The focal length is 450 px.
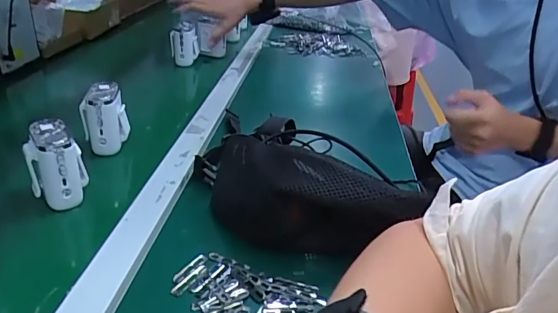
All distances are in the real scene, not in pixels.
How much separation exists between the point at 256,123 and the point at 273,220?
0.531 m

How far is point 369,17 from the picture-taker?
137.6 centimetres

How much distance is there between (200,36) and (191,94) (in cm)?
13.3

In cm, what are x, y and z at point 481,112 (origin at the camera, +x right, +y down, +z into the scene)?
(29.2, -6.3, 64.4)

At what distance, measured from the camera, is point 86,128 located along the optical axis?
23.86 inches

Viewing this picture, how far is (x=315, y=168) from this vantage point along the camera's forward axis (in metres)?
0.469

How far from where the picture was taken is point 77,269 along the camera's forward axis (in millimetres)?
538

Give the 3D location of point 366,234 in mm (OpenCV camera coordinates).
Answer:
(82, 73, 419)

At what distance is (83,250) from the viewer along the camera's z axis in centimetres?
53.1

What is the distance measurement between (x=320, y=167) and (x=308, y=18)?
81.5cm

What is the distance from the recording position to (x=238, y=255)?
450 mm

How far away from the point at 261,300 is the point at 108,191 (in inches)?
13.23

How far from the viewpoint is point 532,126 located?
66.2 centimetres

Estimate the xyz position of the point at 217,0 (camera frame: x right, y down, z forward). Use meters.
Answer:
(-0.132, -0.336, 0.965)

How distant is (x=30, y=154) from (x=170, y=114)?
55.4cm

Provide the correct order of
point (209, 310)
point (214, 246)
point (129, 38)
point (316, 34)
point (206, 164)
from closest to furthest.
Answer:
point (209, 310), point (214, 246), point (206, 164), point (129, 38), point (316, 34)

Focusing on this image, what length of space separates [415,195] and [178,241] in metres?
0.247

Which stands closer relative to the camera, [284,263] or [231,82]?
[284,263]

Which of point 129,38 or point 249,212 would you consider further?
point 129,38

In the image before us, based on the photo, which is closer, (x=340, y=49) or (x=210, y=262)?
(x=210, y=262)

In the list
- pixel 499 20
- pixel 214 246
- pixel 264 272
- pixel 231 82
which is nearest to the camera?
pixel 264 272

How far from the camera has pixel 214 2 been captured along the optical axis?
0.980 meters

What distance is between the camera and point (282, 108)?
3.329 feet
